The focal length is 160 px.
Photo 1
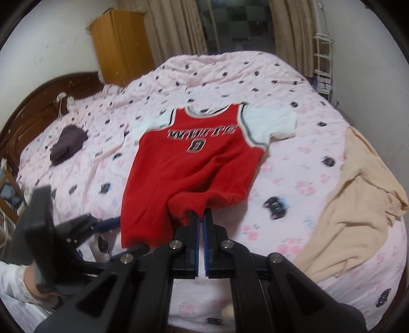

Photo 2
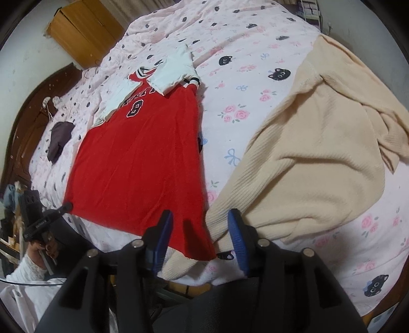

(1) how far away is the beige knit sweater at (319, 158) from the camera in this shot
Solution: 10.1 centimetres
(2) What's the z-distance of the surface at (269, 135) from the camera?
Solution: 12.8 centimetres
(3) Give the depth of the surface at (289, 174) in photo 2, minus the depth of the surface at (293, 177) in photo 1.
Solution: -10.2 centimetres
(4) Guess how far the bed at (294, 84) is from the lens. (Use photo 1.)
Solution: 56.7 centimetres
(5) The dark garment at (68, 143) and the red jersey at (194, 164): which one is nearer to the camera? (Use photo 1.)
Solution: The red jersey
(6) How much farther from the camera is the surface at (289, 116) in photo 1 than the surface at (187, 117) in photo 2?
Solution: 16.4 centimetres
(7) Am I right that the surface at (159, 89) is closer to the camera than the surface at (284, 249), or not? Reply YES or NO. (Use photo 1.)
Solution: NO
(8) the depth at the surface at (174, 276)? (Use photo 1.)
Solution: 6.8 centimetres
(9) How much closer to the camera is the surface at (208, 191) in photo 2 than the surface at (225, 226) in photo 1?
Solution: 4.4 centimetres
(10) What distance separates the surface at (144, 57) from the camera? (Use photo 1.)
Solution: 169.9 centimetres
